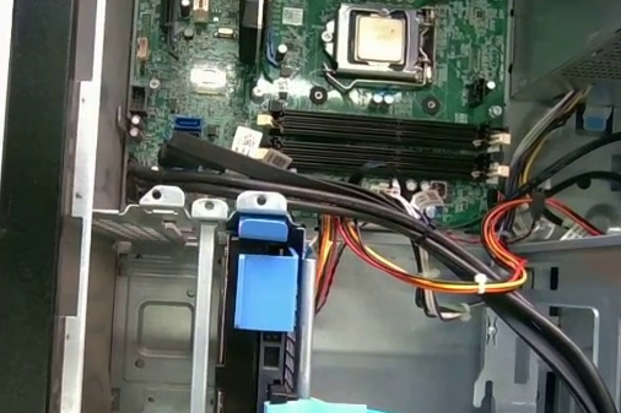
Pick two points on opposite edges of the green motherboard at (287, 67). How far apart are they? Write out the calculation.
True size ≈ 24.8 cm
Edges: (131, 67), (506, 67)
Apparent size = 506 − 131 = 375 px
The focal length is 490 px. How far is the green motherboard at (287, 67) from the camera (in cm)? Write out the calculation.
Depth = focal length × true size ÷ apparent size = 490 × 24.8 ÷ 375 = 32.4 cm
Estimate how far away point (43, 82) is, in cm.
14.9
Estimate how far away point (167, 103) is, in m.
0.309
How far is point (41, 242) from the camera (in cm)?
14.8
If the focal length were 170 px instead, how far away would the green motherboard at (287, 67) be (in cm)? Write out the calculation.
Depth = focal length × true size ÷ apparent size = 170 × 24.8 ÷ 375 = 11.2 cm
